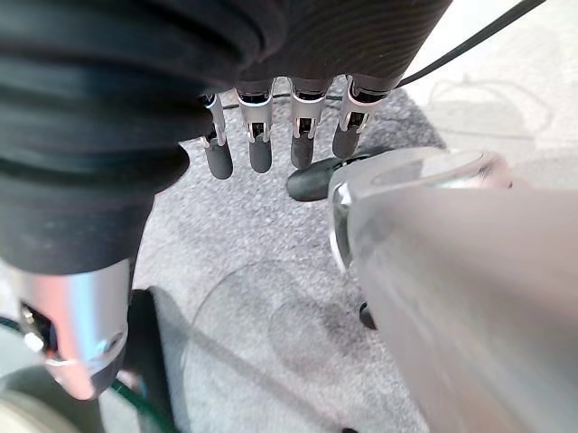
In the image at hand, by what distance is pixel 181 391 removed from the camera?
82.6 centimetres

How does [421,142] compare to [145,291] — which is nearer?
[421,142]

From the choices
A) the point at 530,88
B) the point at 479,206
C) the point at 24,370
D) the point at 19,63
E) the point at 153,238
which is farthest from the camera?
the point at 153,238

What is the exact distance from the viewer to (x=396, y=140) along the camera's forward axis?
0.49m

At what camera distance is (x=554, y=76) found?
0.43 meters

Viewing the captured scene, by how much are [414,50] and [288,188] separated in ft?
1.53

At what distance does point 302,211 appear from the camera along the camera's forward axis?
22.31 inches

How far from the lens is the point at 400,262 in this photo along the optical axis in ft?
0.40

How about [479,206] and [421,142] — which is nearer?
[479,206]

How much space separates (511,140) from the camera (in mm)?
471

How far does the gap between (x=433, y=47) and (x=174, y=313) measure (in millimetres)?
776

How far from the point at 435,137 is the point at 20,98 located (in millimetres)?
561

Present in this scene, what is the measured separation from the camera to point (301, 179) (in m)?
0.52

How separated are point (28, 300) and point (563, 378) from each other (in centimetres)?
11.3

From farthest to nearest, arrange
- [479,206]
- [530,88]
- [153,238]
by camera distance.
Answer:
1. [153,238]
2. [530,88]
3. [479,206]

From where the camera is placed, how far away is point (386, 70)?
0.277ft

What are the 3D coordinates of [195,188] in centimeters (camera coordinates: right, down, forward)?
(-17.1, -9.2, 60.6)

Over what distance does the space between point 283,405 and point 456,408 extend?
754 mm

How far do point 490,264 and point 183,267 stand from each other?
0.66 meters

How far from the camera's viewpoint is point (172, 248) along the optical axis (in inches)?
26.75

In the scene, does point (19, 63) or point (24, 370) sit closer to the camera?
point (19, 63)

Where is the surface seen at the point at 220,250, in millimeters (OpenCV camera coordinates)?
(-125, 42, 643)

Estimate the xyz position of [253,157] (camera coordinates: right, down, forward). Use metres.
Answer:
(-0.013, -0.042, 0.161)
